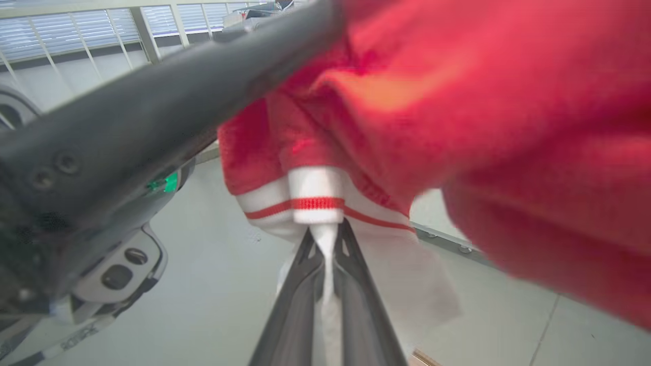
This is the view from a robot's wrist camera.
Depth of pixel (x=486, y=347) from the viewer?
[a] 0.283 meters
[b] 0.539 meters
[b]
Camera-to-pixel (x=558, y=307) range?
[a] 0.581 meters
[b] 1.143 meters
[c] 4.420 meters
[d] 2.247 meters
[a]
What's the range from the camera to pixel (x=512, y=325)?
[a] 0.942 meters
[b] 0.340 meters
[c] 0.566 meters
[c]
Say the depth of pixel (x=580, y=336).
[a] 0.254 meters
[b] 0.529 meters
[b]
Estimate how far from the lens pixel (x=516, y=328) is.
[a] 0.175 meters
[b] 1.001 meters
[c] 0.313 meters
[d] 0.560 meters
[d]
